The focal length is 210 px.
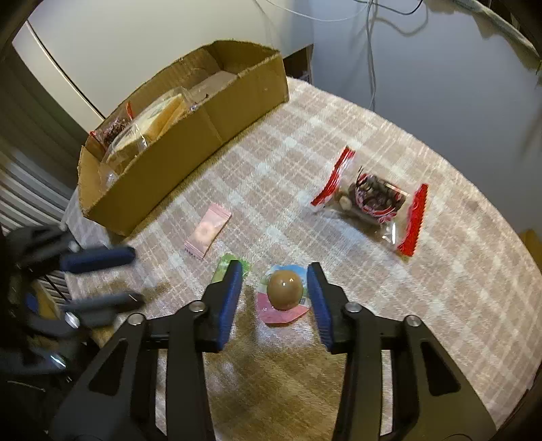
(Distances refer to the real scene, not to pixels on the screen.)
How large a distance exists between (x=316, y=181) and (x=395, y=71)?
52.8cm

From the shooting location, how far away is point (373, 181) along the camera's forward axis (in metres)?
0.131

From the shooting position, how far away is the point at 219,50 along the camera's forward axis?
24.2cm

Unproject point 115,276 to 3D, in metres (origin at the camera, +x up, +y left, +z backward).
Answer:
(-0.070, 0.174, -0.175)

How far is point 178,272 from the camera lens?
166 millimetres

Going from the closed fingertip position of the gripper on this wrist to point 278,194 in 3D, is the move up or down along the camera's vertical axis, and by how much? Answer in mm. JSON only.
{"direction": "up", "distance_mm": 53}

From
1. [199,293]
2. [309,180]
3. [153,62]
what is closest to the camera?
[199,293]

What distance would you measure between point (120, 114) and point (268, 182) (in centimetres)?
25.3

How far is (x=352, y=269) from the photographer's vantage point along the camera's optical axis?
0.144m

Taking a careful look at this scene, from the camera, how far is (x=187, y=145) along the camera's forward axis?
0.173m

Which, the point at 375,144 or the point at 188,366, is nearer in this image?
the point at 188,366

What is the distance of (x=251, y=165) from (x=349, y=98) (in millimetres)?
637

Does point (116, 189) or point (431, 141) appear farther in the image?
point (431, 141)

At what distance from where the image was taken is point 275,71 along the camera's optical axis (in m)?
0.177

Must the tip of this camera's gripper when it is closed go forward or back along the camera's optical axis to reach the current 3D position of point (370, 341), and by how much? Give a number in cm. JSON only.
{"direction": "back", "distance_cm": 7.2}

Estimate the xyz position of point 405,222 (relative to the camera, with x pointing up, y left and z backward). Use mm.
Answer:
(-7, -105, -140)

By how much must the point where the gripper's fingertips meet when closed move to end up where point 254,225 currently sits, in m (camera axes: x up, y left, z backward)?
(0.027, 0.016, -0.042)

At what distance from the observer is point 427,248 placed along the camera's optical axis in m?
0.134

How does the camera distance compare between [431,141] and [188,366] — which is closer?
[188,366]

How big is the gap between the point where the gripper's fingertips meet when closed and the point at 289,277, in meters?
0.013

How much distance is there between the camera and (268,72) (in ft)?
0.566

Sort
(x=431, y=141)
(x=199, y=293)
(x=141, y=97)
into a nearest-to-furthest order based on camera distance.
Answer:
(x=199, y=293) < (x=141, y=97) < (x=431, y=141)

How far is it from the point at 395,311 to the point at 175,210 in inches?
8.45

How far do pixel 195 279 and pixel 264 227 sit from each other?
7.4 cm

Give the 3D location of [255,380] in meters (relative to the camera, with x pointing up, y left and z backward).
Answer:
(-0.127, 0.013, -0.122)

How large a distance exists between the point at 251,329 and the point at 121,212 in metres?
0.159

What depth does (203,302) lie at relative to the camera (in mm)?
79
